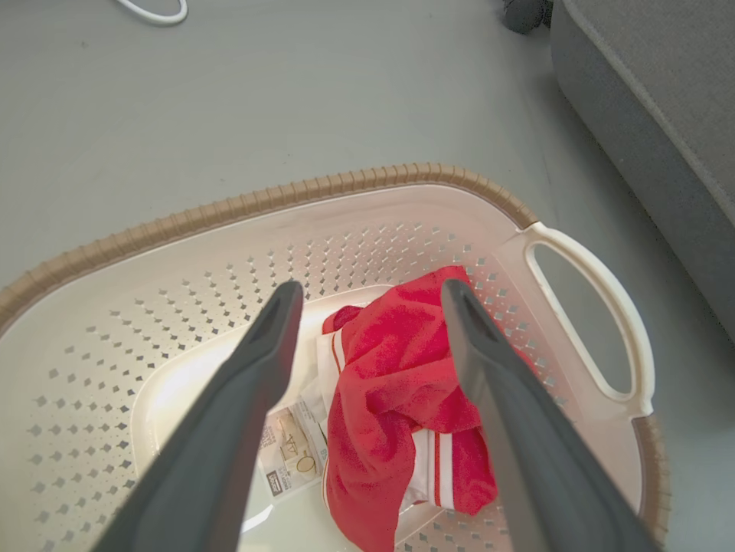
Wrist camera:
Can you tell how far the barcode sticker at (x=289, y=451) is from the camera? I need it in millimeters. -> approx. 292 mm
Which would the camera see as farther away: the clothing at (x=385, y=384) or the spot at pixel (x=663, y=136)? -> the spot at pixel (x=663, y=136)
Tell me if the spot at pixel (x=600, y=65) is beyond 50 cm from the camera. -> no
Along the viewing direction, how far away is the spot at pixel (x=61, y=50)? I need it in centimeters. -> approx. 40.2 cm
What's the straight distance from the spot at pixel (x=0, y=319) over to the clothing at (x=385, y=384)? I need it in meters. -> approx. 0.180 m
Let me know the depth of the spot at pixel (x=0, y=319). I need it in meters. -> approx. 0.157 m
